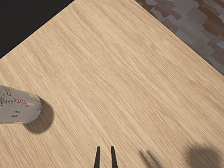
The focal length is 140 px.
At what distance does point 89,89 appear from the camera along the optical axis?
299 millimetres

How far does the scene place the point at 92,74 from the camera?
30.7 cm

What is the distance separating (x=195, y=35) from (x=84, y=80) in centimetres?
94.4

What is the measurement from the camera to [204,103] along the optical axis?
0.265 m

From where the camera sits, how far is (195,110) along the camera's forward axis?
263 millimetres

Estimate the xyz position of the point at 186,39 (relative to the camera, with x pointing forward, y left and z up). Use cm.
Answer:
(94.8, -49.7, 29.4)

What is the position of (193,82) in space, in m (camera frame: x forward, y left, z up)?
(0.277, -0.160, 0.003)

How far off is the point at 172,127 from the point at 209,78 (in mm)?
120

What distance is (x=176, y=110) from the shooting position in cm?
26.7

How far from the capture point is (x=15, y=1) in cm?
59.3

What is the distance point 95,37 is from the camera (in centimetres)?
33.0

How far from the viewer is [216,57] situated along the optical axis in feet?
2.932

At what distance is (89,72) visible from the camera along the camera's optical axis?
1.013 ft

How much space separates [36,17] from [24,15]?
5.6 centimetres

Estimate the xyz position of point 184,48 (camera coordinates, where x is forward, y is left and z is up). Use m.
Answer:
(0.297, -0.151, 0.074)
